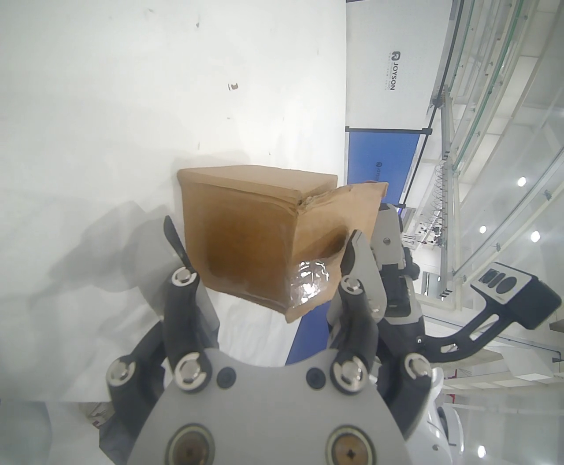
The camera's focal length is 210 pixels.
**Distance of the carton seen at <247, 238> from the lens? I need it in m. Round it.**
roughly 0.11 m

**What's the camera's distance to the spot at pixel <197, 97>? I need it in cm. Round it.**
roughly 13 cm

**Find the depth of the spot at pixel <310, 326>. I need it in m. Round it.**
roughly 0.57 m

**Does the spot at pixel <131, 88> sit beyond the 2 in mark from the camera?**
yes

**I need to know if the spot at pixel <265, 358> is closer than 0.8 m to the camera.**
yes

